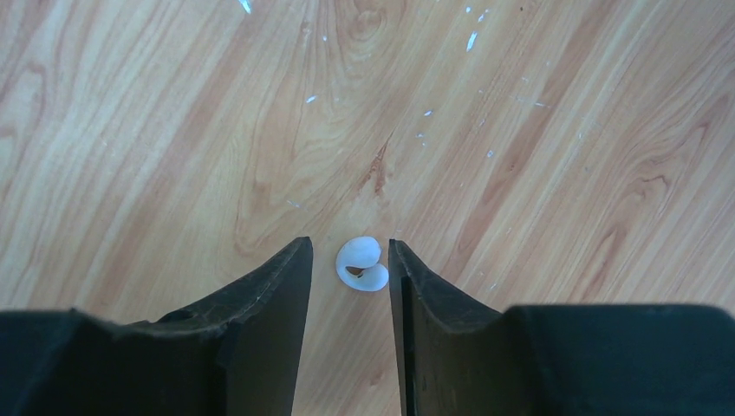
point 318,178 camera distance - 16.6 cm
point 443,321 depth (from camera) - 6.7 cm
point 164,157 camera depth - 14.6 cm
